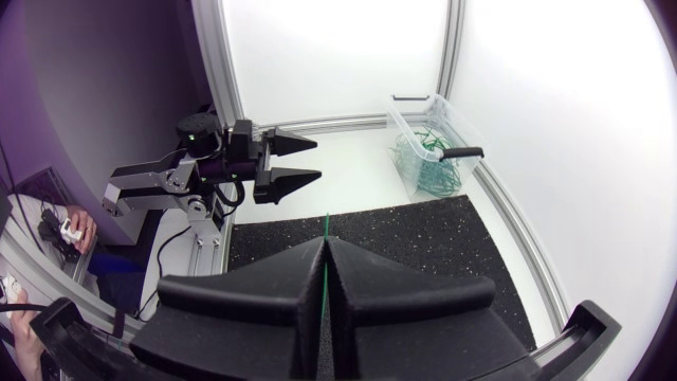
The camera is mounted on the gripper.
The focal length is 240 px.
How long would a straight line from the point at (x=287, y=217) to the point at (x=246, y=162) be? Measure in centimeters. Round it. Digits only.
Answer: 22
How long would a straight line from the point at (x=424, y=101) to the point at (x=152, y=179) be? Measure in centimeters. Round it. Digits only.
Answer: 70
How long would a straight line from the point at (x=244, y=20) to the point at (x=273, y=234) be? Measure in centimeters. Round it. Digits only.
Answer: 58
